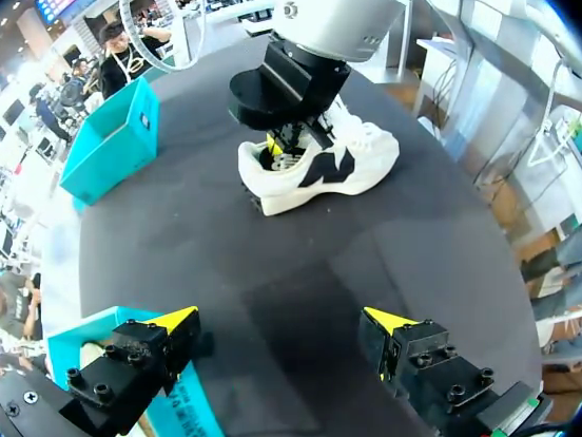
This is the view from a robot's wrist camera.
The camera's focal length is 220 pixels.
Need to know the nearer one: point x=175, y=89 or the shoe at x=341, y=163. Reply in plain English.
Answer:
Of the two, point x=175, y=89 and the shoe at x=341, y=163, the one nearest the camera is the shoe at x=341, y=163.
What's the distance from my viewpoint to point x=244, y=298? Roughly is fine. Reply in plain English.
Answer:
From where the picture was taken, point x=244, y=298 is about 0.33 metres away.
Find the distance between point x=293, y=208 and the camera. Roughly is fine. Reply in plain English.
Answer:
Relative to the camera, point x=293, y=208 sits at a depth of 0.39 metres.
Which one's nearer, point x=454, y=327 or point x=423, y=138? Reply in plain English.
Answer:
In the comparison between point x=454, y=327 and point x=423, y=138, the closer to the camera is point x=454, y=327.
Give the depth of point x=283, y=111 relative to the camera. Roughly is fine. Reply in plain English.
Answer:
Relative to the camera, point x=283, y=111 sits at a depth of 0.19 metres.
Can you measure point x=423, y=138 to the shoe at x=341, y=163? Roughly is fine. Reply in plain English.
Answer:
In the real scene, point x=423, y=138 and the shoe at x=341, y=163 are separated by 0.27 metres, point to point.
Estimate how far from the lens point x=154, y=115 is. Roughly is fine. Reply in plain English.
Answer:
From where the picture was taken, point x=154, y=115 is about 0.57 metres away.
How far does point x=283, y=111 sit from point x=454, y=327? Roughly is fine. Reply in plain English.
Answer:
The distance from point x=454, y=327 to point x=283, y=111 is 0.40 metres.
